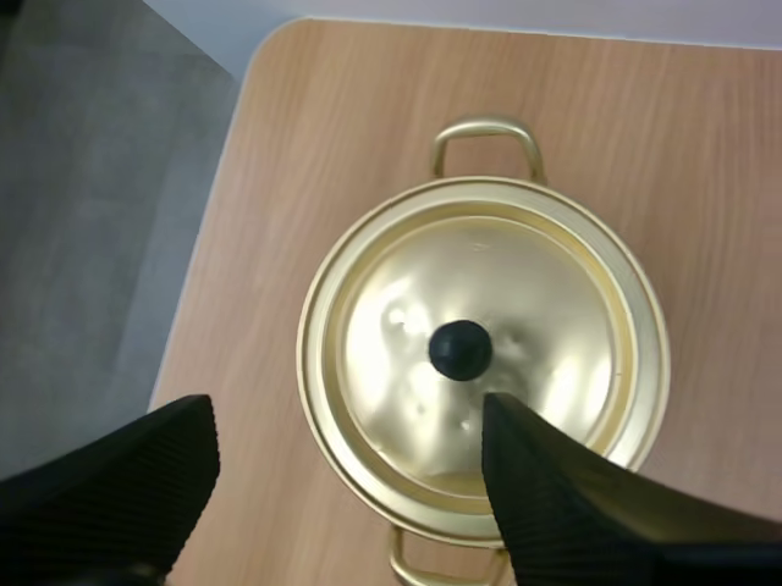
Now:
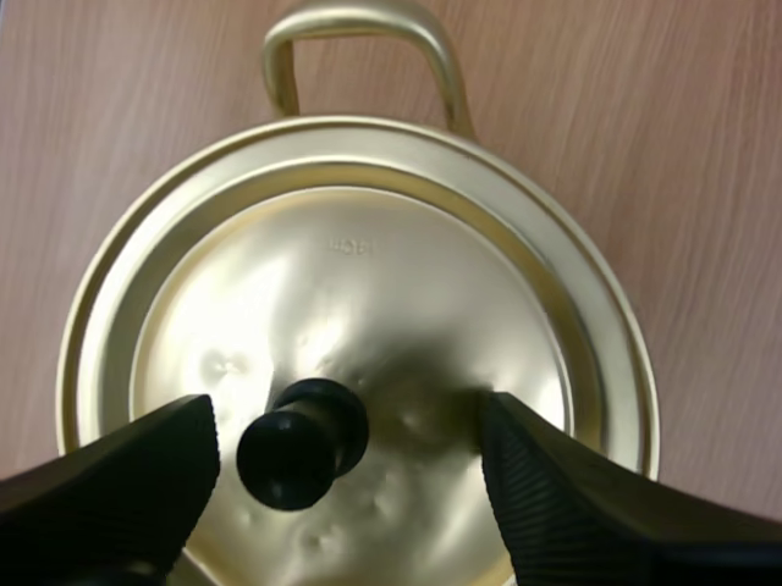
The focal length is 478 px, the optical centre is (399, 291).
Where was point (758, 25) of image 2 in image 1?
[726, 118]
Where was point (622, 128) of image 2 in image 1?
[644, 183]
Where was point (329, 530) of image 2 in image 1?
[467, 417]
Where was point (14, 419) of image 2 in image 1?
[212, 396]
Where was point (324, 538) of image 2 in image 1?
[464, 422]
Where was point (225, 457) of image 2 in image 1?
[399, 372]
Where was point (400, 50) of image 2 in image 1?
[492, 141]
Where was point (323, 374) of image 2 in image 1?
[463, 318]
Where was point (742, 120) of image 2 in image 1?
[724, 175]
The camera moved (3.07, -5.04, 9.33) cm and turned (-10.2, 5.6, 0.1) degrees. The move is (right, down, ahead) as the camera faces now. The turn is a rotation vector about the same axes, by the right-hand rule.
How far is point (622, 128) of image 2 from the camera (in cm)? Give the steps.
Same point in image 1: (644, 183)
Lens distortion: small
With the camera's turn undone = (644, 183) rotated by (10.2, -5.6, -0.1) degrees = (599, 96)
Shift in y = 96 - 128 = -32 px
Pixels from centre = 96 - 291 = -195 px
Depth = (focal length × move down - pixels from centre × move ahead) / shift = (478 × (-5.04) - (-195) × 9.33) / (-32) = (-2409.12 - (-1819.35)) / (-32) = -589.77 / (-32) = 18.4 cm
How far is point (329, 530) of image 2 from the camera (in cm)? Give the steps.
Same point in image 1: (467, 417)
Lens distortion: small
With the camera's turn undone = (467, 417) rotated by (10.2, -5.6, -0.1) degrees = (419, 328)
Shift in y = 328 - 530 = -202 px
Pixels from centre = 328 - 291 = 37 px
Depth = (focal length × move down - pixels from centre × move ahead) / shift = (478 × (-5.04) - 37 × 9.33) / (-202) = (-2409.12 - 345.21) / (-202) = -2754.33 / (-202) = 13.6 cm
